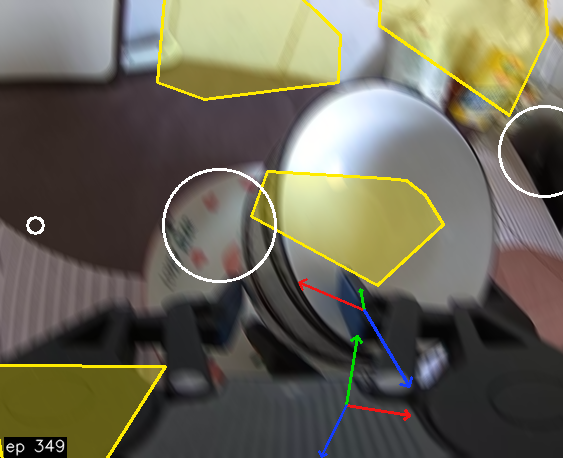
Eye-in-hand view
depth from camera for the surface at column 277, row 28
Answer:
about 15.0 inches
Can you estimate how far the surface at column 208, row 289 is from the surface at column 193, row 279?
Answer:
about 0.5 inches
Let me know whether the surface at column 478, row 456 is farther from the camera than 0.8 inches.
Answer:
yep
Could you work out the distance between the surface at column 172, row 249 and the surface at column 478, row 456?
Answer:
about 8.3 inches
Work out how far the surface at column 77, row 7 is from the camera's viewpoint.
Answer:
about 10.1 inches
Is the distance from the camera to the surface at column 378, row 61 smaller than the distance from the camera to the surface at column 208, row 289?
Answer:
nope
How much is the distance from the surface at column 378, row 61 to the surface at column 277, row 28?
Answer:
about 6.1 inches
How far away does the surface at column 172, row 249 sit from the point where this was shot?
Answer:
about 8.8 inches
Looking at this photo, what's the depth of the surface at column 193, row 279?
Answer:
about 9.1 inches
